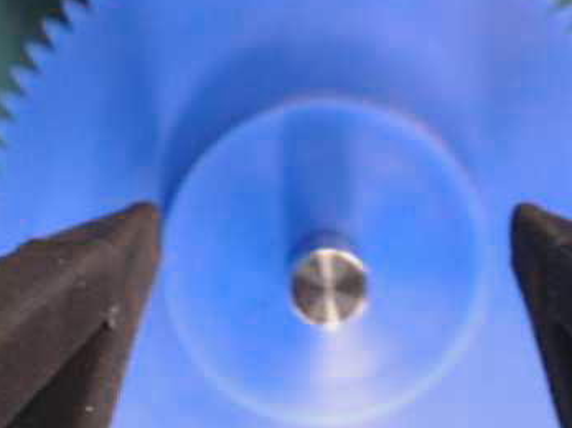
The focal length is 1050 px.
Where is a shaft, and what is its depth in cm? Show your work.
Location: (332, 285)
Opposite edges: (329, 242), (329, 331)
Size in the image = 331 − 242 = 89 px
Actual size ≈ 1.4 cm
Depth = focal length × actual size ÷ size in the image = 1050 × 1.4 ÷ 89 = 16.5 cm
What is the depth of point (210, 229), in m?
0.18
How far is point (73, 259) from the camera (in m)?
0.13
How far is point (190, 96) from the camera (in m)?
0.18
